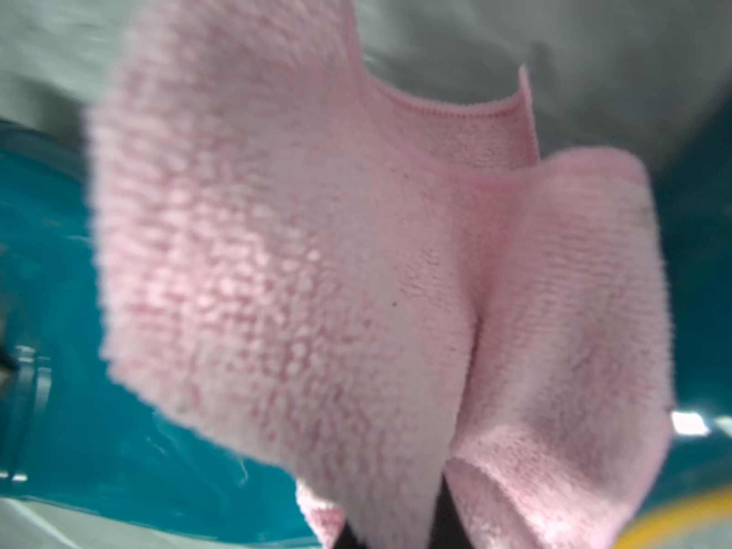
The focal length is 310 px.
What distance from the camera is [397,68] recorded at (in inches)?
4.57

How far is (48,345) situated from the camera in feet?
0.473

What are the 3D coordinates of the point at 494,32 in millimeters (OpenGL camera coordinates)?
(48, 84, -110)

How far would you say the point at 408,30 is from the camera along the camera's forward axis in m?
0.113

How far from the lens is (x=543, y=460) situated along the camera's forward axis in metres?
0.090

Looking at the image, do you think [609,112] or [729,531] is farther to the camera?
[729,531]

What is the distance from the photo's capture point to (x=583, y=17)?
0.106 m

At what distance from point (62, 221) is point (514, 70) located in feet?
0.589

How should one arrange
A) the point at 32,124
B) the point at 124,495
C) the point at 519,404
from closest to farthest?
the point at 519,404 < the point at 32,124 < the point at 124,495

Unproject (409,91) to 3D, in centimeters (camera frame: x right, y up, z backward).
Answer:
(1.7, 6.6, -11.7)

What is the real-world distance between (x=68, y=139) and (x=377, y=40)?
0.436 ft

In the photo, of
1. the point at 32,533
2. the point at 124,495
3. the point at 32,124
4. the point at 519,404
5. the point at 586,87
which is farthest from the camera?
the point at 32,533

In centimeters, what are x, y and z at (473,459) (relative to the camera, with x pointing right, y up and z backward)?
(3.3, -5.2, -9.2)

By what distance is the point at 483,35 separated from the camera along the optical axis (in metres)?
0.110

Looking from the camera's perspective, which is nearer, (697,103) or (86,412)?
(697,103)

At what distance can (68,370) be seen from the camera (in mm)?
148

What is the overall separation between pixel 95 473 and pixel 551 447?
0.654 feet

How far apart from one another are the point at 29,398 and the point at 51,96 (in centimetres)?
12.1

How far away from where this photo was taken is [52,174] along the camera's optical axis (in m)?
0.121

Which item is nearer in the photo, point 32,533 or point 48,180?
point 48,180

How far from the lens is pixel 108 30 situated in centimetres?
12.5

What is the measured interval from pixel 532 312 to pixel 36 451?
0.721 feet

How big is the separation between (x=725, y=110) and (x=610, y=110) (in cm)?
4.5
